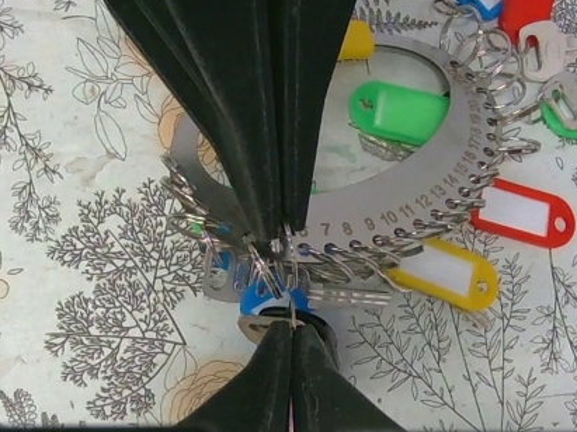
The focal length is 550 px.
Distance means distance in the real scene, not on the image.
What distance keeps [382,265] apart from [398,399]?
58 mm

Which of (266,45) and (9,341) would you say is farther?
(9,341)

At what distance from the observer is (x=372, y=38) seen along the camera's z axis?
0.22 metres

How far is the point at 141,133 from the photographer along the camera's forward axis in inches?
8.14

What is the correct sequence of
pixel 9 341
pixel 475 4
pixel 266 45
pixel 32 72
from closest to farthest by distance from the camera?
1. pixel 266 45
2. pixel 9 341
3. pixel 32 72
4. pixel 475 4

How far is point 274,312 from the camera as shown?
0.16 m

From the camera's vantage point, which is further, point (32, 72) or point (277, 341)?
point (32, 72)

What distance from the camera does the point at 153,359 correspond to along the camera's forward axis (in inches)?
7.47

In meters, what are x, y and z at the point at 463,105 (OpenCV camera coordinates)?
(0.065, -0.040, 0.206)

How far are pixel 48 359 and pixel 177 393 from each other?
0.05 meters

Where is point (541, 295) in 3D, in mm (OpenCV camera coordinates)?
(99, 31, 210)

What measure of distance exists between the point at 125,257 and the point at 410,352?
11.0 cm

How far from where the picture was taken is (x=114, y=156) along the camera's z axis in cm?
20.4

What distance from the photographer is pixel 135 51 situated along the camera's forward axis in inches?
8.39

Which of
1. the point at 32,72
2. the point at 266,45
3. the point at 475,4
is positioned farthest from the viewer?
the point at 475,4

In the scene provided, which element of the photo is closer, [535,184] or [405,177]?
[405,177]

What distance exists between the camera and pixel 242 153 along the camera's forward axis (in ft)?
0.41

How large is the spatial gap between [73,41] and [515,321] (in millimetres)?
198

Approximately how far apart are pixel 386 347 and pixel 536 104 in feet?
0.39

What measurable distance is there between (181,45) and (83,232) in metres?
0.10

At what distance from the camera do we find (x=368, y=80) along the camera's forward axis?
221mm

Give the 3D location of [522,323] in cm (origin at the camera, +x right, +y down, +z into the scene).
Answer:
(9.0, 4.1, 20.7)

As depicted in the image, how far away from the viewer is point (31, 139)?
20.2cm
